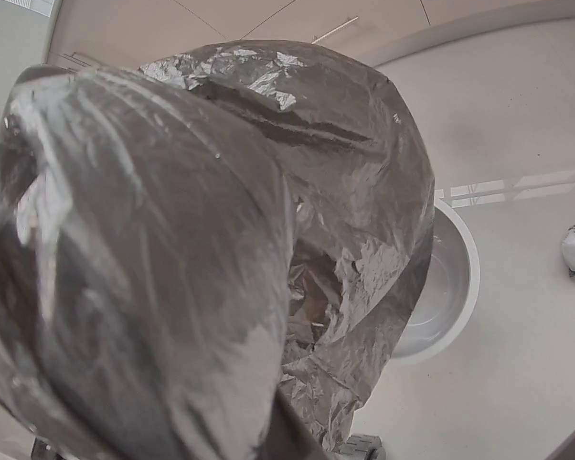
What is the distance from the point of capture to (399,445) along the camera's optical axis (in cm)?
40.2

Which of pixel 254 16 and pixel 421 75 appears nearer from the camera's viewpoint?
pixel 254 16

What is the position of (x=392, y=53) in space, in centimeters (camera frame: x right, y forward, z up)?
(31.7, 61.1, 49.8)

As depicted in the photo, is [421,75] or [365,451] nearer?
[365,451]

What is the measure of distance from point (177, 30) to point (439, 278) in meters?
0.83

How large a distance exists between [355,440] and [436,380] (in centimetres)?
19.6

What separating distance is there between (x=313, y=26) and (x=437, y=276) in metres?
0.62

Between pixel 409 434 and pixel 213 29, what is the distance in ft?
3.36

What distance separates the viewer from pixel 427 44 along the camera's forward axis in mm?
566

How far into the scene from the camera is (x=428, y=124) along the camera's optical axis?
21.91 inches

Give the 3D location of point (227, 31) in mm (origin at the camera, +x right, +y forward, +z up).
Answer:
(-130, 516, 506)

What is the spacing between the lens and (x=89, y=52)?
48.5 cm

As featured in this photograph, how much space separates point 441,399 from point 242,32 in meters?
0.93

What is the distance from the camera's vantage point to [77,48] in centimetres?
45.7

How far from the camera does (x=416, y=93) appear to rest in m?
0.59

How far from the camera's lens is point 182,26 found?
48.2 centimetres

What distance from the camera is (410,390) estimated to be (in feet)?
1.43

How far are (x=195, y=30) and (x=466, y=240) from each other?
713 millimetres

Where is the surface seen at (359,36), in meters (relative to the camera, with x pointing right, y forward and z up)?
(0.200, 0.531, 0.481)

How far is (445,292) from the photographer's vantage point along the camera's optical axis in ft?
1.46

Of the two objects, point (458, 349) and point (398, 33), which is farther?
point (398, 33)
